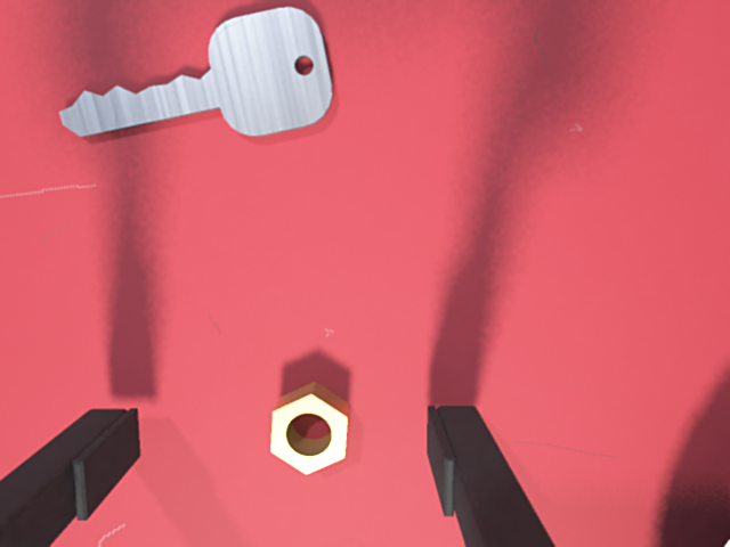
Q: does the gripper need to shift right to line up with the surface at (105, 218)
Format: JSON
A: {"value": false}
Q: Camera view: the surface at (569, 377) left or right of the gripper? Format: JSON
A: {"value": "right"}
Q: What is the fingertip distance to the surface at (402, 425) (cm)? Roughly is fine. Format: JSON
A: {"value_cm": 3}
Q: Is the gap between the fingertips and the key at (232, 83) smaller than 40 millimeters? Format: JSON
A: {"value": false}
